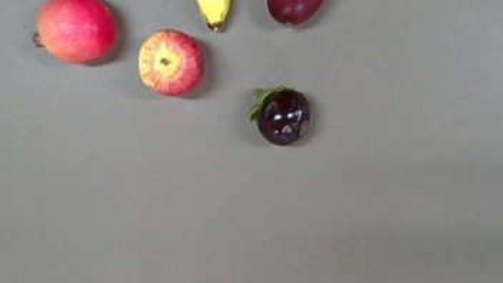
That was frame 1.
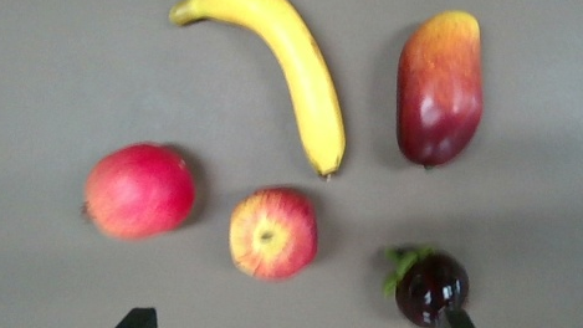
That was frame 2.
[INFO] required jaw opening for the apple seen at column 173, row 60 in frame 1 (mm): 68
